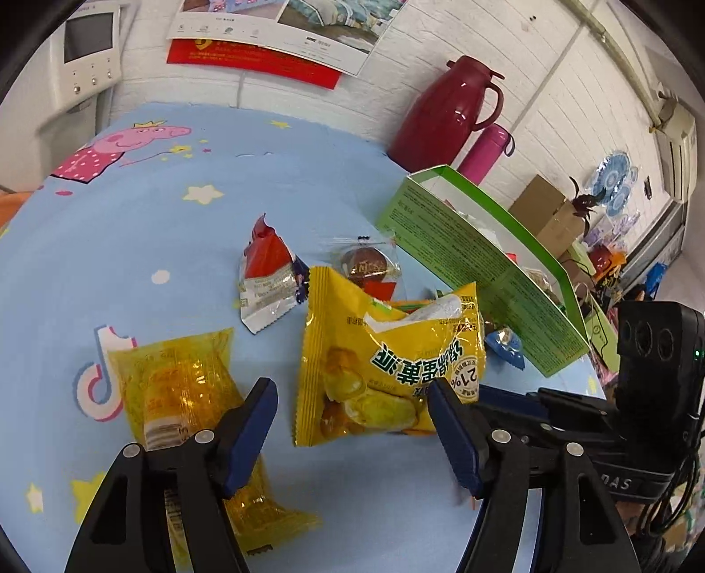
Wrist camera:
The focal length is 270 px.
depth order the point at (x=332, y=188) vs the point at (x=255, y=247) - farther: point at (x=332, y=188)
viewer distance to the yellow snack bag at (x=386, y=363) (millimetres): 117
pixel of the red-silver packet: (x=266, y=274)
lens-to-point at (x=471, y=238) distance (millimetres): 242
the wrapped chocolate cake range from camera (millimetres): 195
